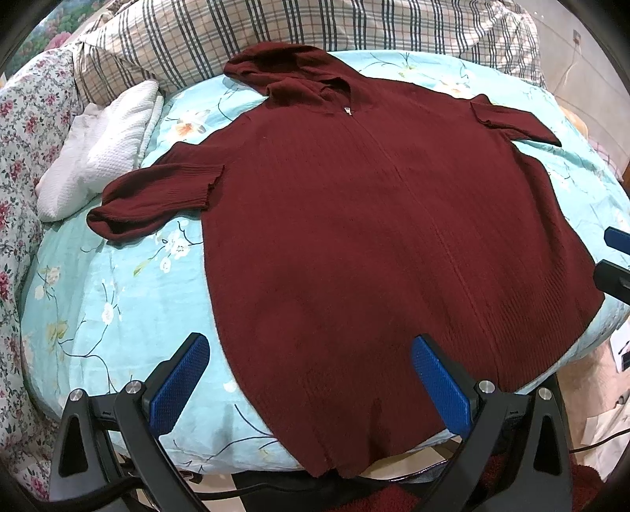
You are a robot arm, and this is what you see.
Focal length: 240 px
Is the point at column 493, row 142 in excess of 19 inches from the lens? (Y/N)
N
How far is the point at column 115, row 367 from the dark red hooded zip cardigan near column 374, row 220? Roughly is fine. Answer "missing" if you can't see it.
12 inches
Can you tell if the light blue floral bedsheet near column 117, row 307 is more than 5 inches away from the camera? (Y/N)
Answer "missing" if you can't see it.
Y
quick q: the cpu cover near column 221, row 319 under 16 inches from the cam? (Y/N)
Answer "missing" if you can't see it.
missing
Please report the distance between the lens and the point at column 494, row 280. Roughly is fine.
7 inches
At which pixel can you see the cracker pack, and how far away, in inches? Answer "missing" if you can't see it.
missing
